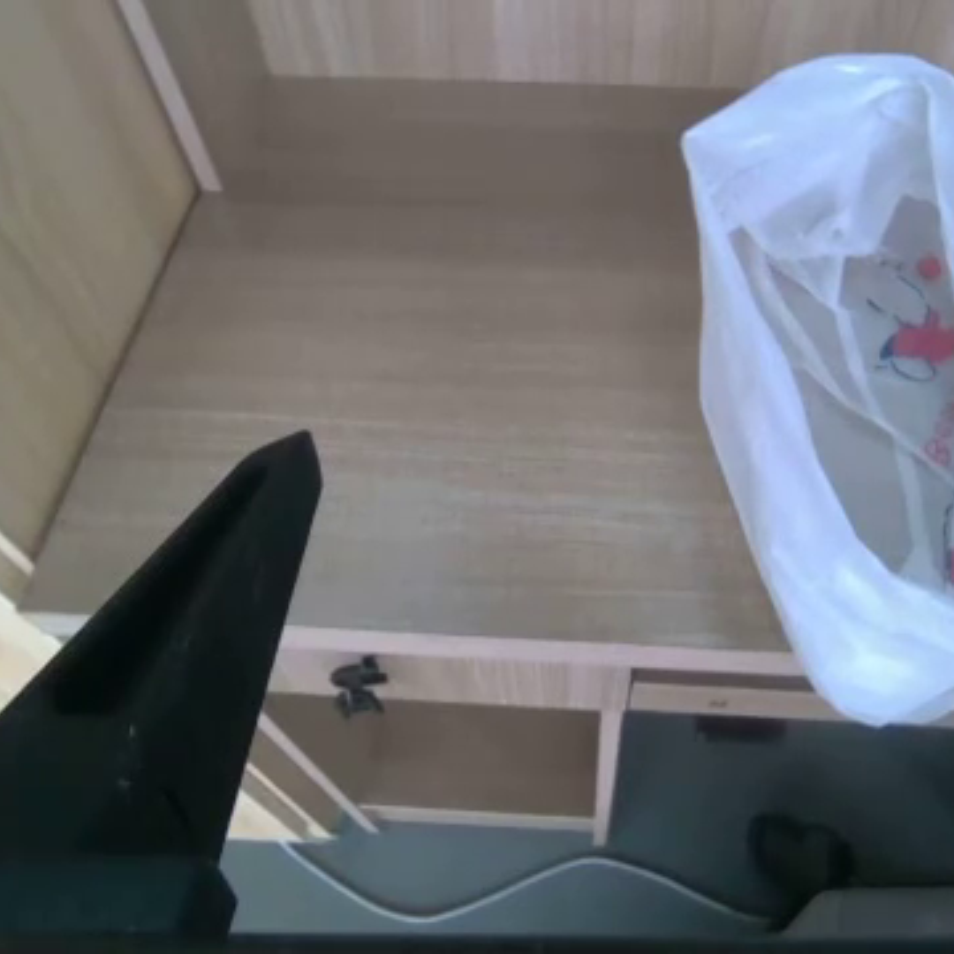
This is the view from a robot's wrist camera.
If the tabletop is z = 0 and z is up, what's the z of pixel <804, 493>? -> 92 millimetres
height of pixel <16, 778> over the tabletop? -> 330 millimetres
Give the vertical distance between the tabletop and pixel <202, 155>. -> 31 millimetres
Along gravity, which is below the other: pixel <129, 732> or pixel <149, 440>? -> pixel <149, 440>
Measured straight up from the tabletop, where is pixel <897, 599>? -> 91 millimetres
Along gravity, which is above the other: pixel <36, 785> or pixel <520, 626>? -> pixel <36, 785>
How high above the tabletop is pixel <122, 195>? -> 57 millimetres
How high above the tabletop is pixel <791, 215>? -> 39 millimetres
